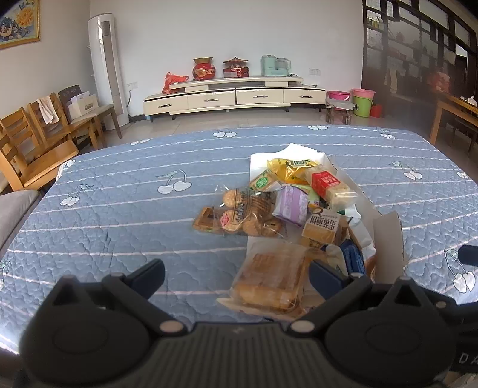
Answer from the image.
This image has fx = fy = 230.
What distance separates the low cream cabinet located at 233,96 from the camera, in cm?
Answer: It's 218.8 centimetres away.
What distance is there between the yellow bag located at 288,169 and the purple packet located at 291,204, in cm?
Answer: They're about 9.9 centimetres apart.
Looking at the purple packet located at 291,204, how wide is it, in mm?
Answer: I'd put it at 40 millimetres.
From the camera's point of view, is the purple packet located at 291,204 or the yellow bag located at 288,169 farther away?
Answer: I'd go with the yellow bag.
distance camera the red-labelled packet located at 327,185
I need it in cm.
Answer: Roughly 28.0 centimetres from the viewpoint.
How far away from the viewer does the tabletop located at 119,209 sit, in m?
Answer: 0.347 metres.
